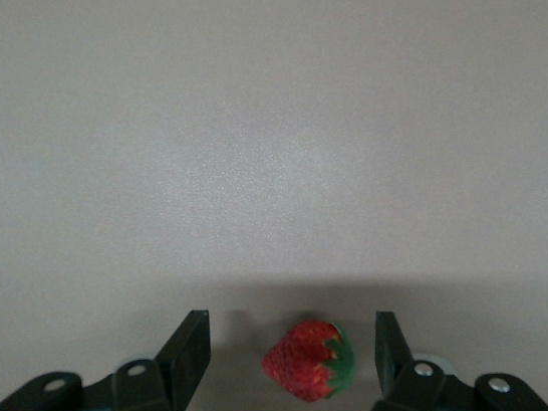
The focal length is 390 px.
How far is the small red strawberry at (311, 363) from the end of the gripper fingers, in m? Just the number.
0.017

